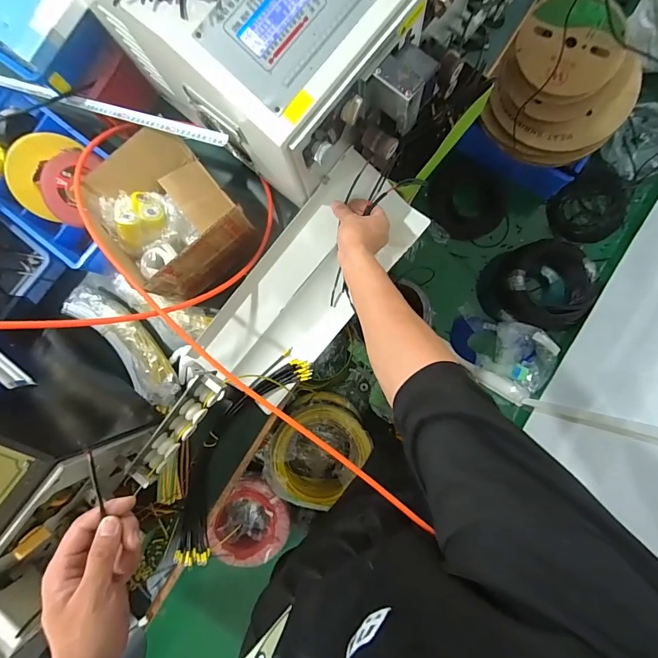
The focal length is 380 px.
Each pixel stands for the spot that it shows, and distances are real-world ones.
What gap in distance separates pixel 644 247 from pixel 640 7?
841 millimetres

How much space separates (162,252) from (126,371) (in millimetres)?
251

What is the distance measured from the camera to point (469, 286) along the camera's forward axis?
141.7 centimetres

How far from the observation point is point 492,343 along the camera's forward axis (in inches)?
54.42

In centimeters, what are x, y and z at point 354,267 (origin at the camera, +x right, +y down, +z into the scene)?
(3.5, -8.4, 52.5)

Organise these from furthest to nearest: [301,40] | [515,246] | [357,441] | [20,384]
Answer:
[515,246] → [357,441] → [20,384] → [301,40]

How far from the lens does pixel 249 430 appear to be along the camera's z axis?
2.290 ft

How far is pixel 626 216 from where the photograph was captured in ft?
4.40

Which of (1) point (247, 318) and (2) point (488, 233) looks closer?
(1) point (247, 318)

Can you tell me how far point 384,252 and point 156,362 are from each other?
0.45 meters

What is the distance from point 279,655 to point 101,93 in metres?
0.83

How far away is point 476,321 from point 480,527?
1237 mm

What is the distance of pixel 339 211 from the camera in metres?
0.61

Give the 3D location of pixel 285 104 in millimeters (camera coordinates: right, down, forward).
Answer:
(-53, -273, 467)

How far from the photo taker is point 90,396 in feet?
2.32

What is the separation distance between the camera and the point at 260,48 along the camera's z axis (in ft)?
1.50

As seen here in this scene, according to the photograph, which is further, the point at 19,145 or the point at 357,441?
the point at 357,441

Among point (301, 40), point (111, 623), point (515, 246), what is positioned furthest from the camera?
point (515, 246)

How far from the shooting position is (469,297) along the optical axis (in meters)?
1.41

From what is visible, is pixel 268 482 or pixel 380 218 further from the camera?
pixel 268 482

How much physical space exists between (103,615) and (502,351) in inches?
52.76

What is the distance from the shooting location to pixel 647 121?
4.442 ft

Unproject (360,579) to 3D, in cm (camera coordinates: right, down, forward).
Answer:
(3.1, 24.3, 37.2)
